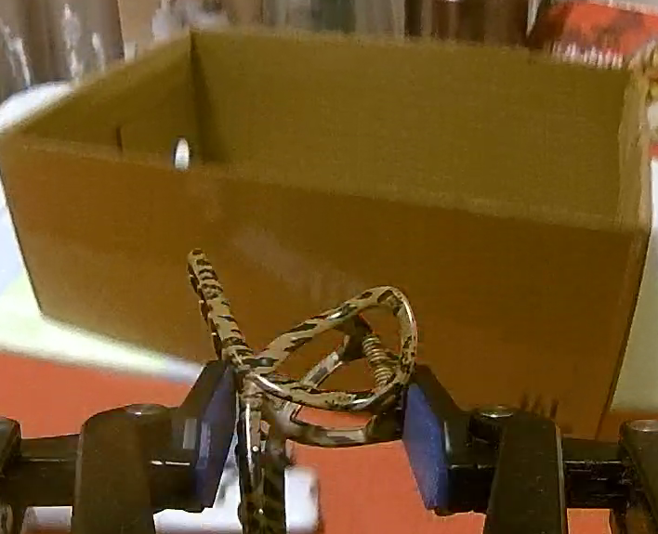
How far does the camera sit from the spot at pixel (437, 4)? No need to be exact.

0.57m

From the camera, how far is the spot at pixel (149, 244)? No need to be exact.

0.34m

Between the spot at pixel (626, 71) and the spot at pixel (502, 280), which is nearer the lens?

the spot at pixel (502, 280)

